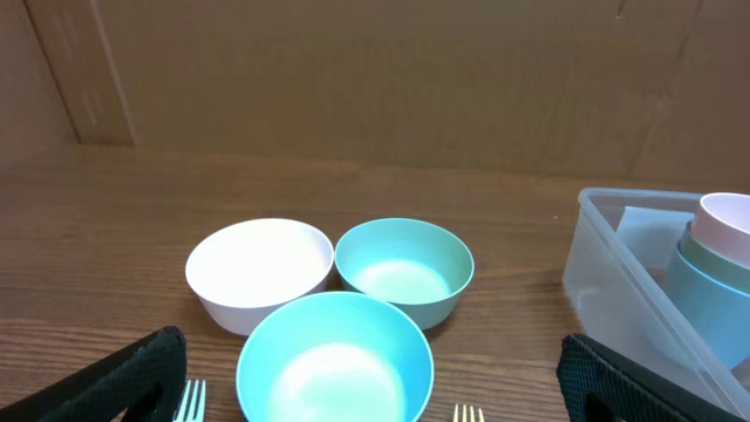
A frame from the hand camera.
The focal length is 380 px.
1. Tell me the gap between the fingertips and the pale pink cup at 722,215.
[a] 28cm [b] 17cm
a
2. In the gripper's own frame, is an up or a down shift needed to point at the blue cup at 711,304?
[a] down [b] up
a
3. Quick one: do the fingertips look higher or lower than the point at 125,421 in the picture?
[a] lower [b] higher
b
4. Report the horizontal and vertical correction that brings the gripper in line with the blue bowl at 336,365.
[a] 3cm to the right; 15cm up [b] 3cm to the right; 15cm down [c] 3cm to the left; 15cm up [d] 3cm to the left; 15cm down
d
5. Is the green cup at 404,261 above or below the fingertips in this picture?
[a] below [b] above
b
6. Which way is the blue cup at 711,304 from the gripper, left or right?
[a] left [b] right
b
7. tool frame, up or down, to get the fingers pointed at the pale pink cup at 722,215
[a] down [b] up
a
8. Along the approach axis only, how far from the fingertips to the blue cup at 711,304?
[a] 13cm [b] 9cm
a
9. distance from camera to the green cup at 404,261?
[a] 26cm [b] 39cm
b
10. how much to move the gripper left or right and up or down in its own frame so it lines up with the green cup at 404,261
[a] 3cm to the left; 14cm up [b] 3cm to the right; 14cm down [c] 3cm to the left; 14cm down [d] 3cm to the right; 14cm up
b
